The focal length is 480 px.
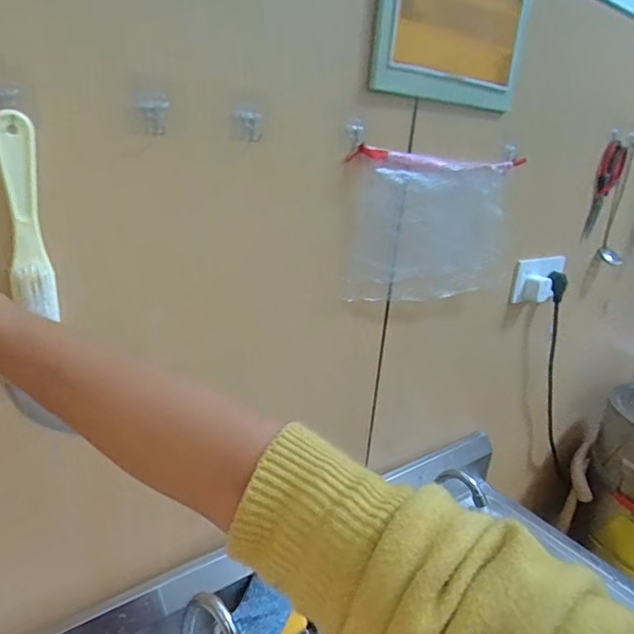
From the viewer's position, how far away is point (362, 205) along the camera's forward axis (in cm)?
67.1

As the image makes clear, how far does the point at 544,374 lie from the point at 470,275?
0.485 metres

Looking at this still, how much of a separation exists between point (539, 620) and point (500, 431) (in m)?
1.150

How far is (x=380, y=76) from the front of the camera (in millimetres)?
624

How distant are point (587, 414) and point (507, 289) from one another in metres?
0.516

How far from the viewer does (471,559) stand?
0.201m

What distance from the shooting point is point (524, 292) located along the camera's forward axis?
100.9 cm

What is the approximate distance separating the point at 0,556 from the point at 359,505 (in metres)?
0.547

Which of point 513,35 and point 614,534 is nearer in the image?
point 513,35

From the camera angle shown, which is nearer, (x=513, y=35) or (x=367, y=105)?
(x=367, y=105)

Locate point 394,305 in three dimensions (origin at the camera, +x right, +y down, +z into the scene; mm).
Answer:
(126, -19, 782)

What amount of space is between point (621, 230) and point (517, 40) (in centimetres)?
65.7

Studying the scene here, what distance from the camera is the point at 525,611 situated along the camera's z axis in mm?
177

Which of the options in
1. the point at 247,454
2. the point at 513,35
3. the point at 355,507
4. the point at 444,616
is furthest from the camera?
the point at 513,35

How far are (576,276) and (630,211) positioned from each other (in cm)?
19.3

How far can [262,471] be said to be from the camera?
0.819ft

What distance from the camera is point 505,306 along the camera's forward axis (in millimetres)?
972

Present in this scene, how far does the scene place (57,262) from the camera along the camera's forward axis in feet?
1.952

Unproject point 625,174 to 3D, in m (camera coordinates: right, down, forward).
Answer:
(0.715, -0.330, 1.124)

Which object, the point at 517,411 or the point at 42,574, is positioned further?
the point at 517,411

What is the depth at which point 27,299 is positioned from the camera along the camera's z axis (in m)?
0.450

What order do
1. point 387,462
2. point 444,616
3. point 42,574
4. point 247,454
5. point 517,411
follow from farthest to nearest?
point 517,411
point 387,462
point 42,574
point 247,454
point 444,616

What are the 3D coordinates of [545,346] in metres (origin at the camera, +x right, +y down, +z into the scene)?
(0.534, 0.069, 1.134)
